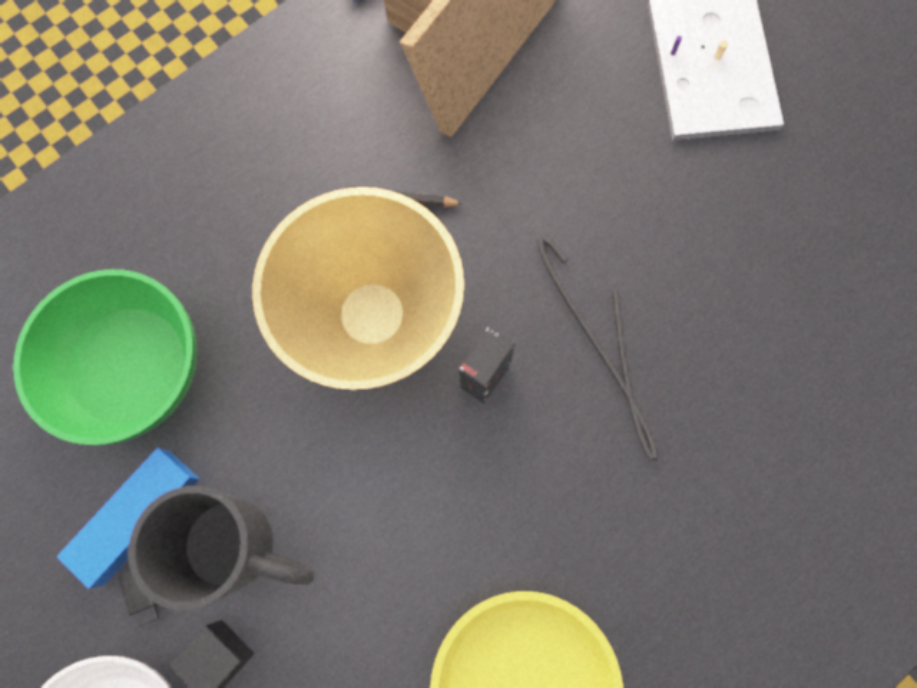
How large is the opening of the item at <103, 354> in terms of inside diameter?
11.6 centimeters

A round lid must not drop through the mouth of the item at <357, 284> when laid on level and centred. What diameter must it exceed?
12.8 centimeters

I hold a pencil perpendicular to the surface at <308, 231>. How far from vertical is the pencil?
63 deg

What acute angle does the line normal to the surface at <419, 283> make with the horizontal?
35 deg

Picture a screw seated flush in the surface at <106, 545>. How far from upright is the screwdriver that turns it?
0 deg

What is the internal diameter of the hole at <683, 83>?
1.1 centimeters

